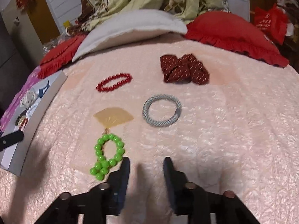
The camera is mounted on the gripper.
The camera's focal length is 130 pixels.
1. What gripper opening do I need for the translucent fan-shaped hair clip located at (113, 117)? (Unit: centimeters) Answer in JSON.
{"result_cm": 5.1}
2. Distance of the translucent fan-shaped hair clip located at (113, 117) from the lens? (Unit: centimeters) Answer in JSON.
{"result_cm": 20.4}
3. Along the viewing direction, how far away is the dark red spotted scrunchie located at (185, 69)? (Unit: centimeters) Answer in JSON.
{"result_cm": 20.3}
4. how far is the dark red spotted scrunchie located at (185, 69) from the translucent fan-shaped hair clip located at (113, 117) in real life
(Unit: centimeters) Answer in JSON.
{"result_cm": 14.5}
